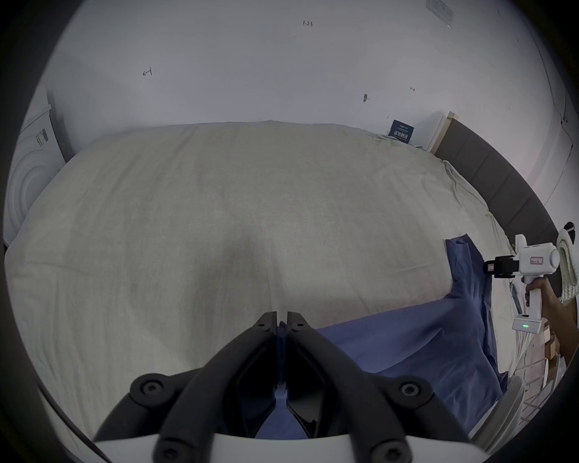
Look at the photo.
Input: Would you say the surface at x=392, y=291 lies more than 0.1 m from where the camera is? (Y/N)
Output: Y
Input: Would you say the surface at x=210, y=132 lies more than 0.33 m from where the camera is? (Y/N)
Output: Y
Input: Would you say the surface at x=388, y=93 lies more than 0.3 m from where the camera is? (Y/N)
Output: Y
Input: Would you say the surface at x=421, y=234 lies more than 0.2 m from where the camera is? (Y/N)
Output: Y
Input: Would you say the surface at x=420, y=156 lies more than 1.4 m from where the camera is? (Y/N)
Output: N
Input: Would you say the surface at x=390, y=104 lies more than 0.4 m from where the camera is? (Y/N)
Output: Y
